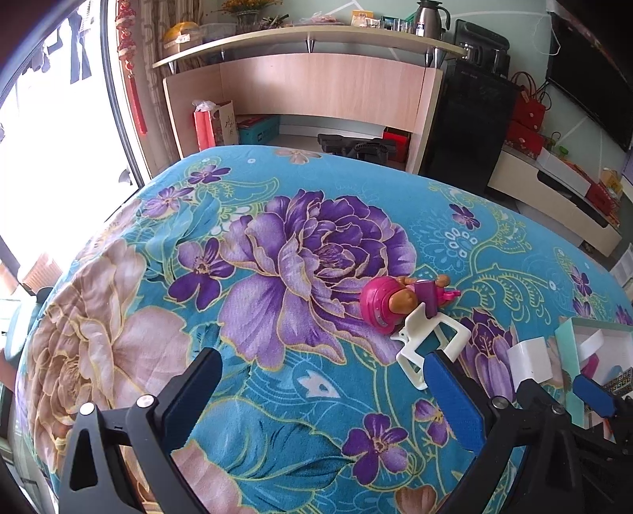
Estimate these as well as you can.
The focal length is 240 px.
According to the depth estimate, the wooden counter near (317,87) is 102.3 centimetres from the camera.
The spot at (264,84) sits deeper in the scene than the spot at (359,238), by 81.1 centimetres.
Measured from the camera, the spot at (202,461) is 11.4 centimetres away.
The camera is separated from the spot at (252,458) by 12.0 centimetres.
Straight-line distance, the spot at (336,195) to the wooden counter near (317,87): 119.5 centimetres.
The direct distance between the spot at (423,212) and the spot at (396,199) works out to 3.9 centimetres.
